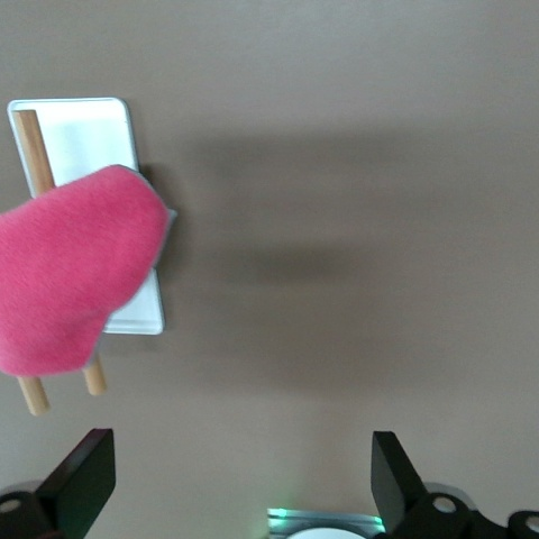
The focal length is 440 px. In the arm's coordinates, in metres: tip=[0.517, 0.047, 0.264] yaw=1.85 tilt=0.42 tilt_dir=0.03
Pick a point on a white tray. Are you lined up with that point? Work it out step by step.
White tray: pixel (85, 131)
Spot straight below the gripper: (291, 205)
Gap right in the image ≈ -0.181 m
Gap up in the image ≈ 0.065 m
Image right, in the arm's axes = (cos(yaw), sin(yaw)) = (cos(1.85), sin(1.85)) = (-0.276, 0.961)
Image up, in the arm's axes = (-sin(yaw), cos(yaw)) = (-0.961, -0.276)
Move = gap right × image right + gap up × image up = -0.181 × (-0.276, 0.961) + 0.065 × (-0.961, -0.276) = (-0.013, -0.192) m
Goal = tip + move = (0.517, 0.047) + (-0.013, -0.192) = (0.504, -0.145) m
Length of the move = √((-0.013)² + (-0.192)²) = 0.192 m
Lined up (within 0.02 m)? 0.192 ≥ 0.02, so no
